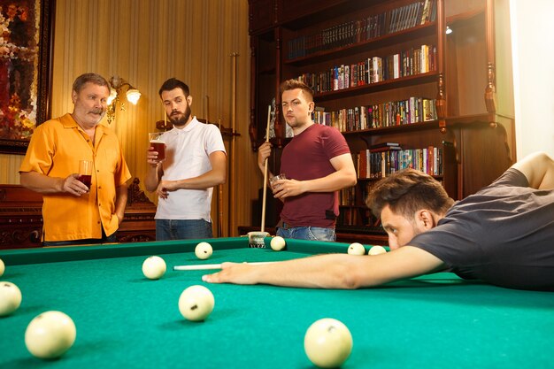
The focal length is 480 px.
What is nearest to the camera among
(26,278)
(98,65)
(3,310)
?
(3,310)

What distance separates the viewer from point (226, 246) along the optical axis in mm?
2430

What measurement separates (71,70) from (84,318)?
378 centimetres

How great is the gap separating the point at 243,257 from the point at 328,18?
3701mm

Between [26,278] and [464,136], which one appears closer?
[26,278]

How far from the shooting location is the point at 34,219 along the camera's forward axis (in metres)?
3.64

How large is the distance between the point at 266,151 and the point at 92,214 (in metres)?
1.20

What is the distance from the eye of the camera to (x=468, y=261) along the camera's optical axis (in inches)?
51.8

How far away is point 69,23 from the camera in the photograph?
431cm

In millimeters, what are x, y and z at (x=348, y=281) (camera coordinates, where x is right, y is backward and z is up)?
(203, -1354, -277)

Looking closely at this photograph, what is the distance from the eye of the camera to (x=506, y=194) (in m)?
1.48

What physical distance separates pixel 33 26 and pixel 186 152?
6.90 ft

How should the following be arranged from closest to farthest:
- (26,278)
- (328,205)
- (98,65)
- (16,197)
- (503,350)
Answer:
(503,350) < (26,278) < (328,205) < (16,197) < (98,65)

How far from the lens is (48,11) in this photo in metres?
4.14

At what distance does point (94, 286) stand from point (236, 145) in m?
4.10

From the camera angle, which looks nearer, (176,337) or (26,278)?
(176,337)

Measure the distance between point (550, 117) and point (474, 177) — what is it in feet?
2.38

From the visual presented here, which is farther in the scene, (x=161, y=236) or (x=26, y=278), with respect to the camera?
(x=161, y=236)

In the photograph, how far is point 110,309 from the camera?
44.9 inches

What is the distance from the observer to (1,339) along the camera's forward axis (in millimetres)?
898

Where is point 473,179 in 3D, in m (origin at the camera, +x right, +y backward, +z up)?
(1.66, -4.02, 0.04)

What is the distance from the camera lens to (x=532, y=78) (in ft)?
12.3

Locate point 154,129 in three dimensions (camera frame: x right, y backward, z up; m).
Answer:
(-1.23, -4.79, 0.55)
